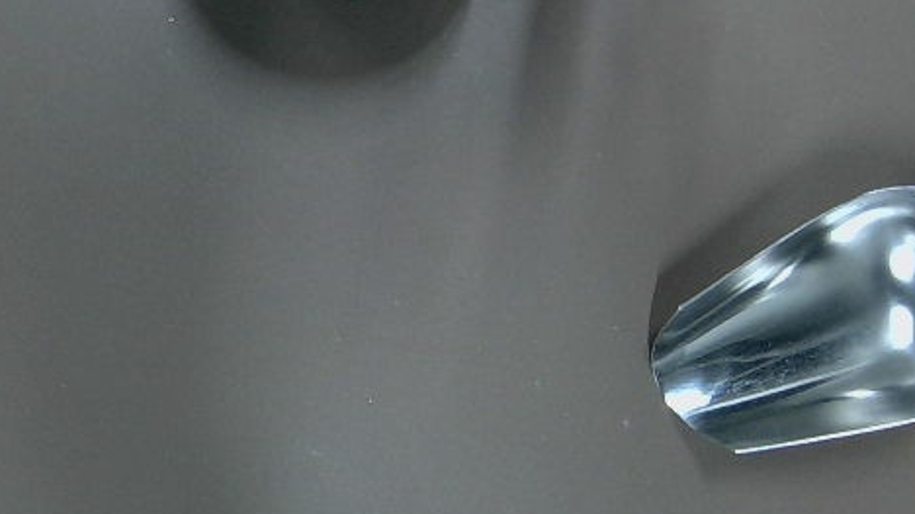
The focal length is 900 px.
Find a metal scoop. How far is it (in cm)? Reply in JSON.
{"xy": [820, 344], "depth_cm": 39.3}
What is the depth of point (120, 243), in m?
0.393
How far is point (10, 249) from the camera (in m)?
0.390
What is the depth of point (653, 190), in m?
0.410
